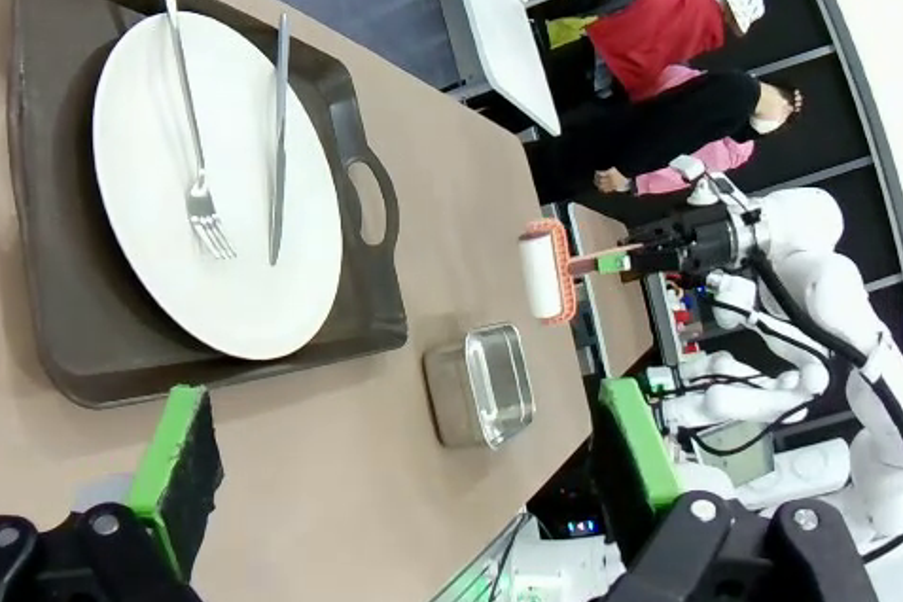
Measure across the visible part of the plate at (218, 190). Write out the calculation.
Physical size ≈ 25.1 cm
Opposite edges: (136, 25), (298, 348)
Size in pixels = √((298 − 136)² + (348 − 25)²) = 361 px
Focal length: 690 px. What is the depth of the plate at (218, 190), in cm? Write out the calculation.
Distance from the camera = focal length × physical size ÷ size in pixels = 690 × 25.1 ÷ 361 = 48.0 cm
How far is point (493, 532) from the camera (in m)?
0.732
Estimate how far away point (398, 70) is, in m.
0.866
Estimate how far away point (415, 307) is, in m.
0.720
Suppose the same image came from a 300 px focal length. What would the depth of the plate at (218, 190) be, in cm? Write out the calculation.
Distance from the camera = focal length × physical size ÷ size in pixels = 300 × 25.1 ÷ 361 = 20.9 cm
